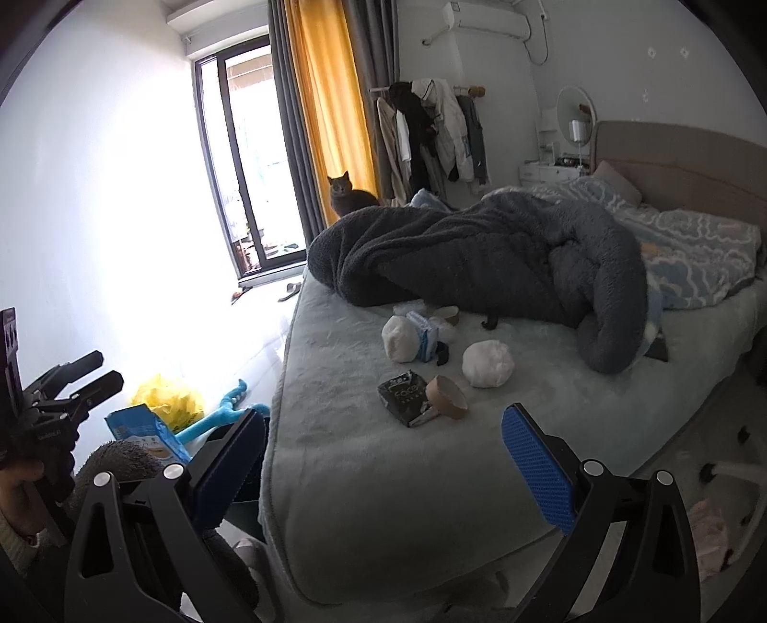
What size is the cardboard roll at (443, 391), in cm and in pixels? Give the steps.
True size ≈ 5.4 cm
Edges: (436, 375), (455, 419)
Size in pixels = sqrt((455 - 436)^2 + (419 - 375)^2) = 48 px
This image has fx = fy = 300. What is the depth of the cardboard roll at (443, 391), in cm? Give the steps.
Depth = focal length * true size / size in pixels = 300 * 5.4 / 48 = 33.8 cm
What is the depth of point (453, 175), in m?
2.150
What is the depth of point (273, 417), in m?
0.382
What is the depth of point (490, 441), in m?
0.282
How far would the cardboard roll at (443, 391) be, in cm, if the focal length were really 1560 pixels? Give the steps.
Depth = focal length * true size / size in pixels = 1560 * 5.4 / 48 = 175.5 cm
